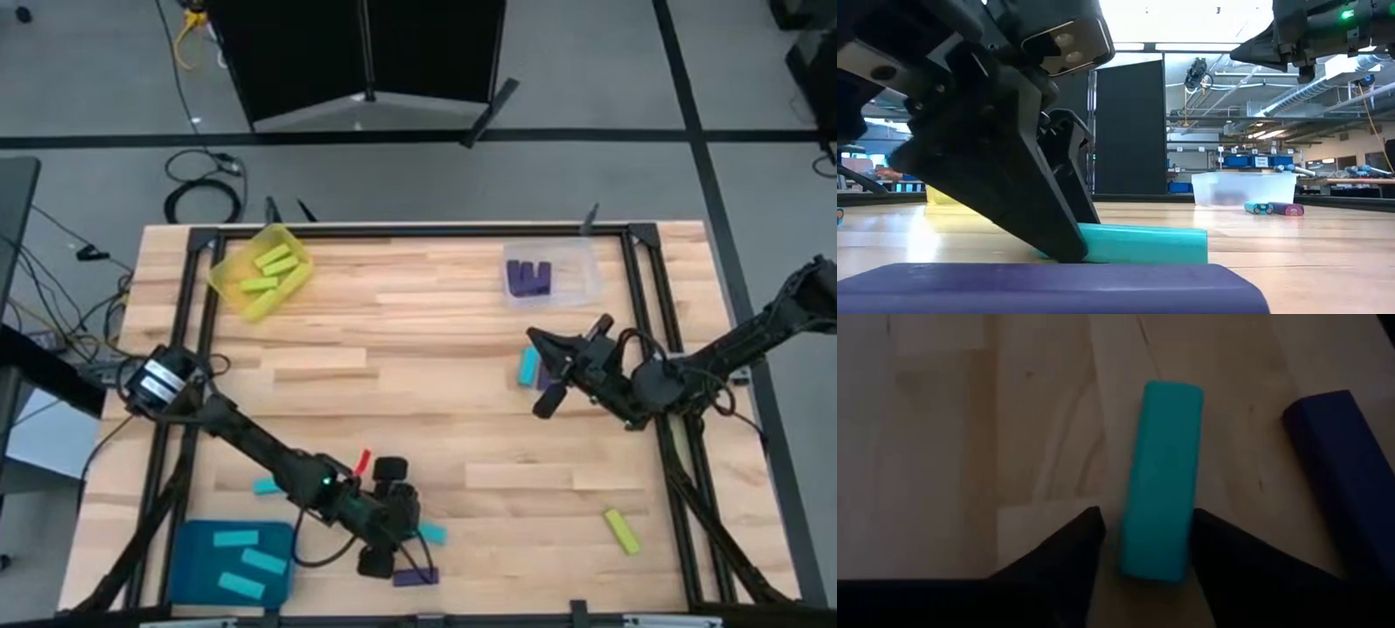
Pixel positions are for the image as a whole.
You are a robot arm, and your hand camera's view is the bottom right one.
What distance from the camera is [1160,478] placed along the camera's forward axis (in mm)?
88

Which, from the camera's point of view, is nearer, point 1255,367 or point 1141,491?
point 1141,491

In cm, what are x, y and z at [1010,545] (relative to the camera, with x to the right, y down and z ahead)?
(-3.6, 2.4, 9.3)

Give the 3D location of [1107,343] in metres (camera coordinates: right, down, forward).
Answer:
(-0.004, -0.053, 0.115)

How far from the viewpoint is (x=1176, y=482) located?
87 mm

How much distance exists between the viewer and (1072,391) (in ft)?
0.358

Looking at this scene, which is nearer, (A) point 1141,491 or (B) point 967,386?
(A) point 1141,491

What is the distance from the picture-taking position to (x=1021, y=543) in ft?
0.312

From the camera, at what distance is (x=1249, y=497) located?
9.9 centimetres

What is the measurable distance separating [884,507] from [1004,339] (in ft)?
0.252

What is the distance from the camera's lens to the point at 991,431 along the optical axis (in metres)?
0.104

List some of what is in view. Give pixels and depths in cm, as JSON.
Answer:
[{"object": "dark purple block", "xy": [1342, 463], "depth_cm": 9.7}, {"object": "cyan block", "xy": [1160, 480], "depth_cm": 8.8}]

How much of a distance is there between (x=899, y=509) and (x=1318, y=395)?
15.5cm

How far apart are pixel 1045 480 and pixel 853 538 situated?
66 mm

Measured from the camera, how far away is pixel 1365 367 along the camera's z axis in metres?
0.117

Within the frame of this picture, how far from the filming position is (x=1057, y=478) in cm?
10.0

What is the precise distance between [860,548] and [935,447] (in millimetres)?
40
